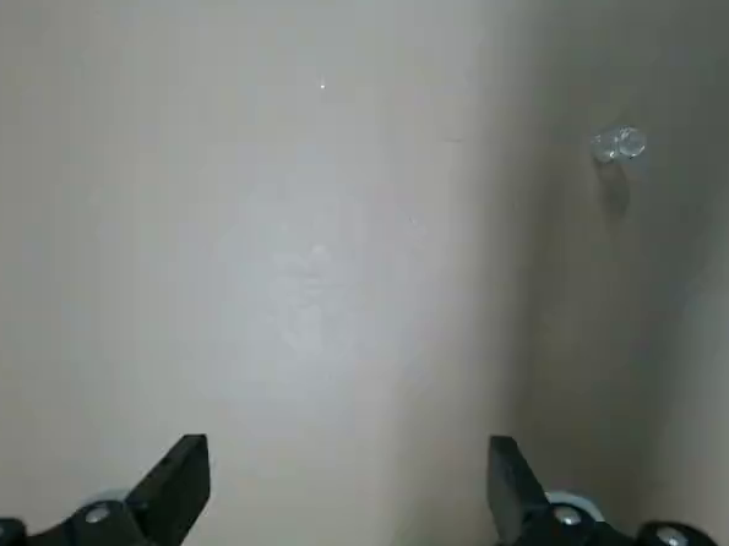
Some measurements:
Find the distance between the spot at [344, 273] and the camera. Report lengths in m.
around 0.554 m
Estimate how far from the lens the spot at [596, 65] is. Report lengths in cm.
around 47.9 cm
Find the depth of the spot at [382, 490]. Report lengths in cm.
around 60.9 cm
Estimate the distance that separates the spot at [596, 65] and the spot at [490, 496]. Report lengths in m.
around 0.484 m
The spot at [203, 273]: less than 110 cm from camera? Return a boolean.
true
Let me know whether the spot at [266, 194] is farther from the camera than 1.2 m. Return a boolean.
false
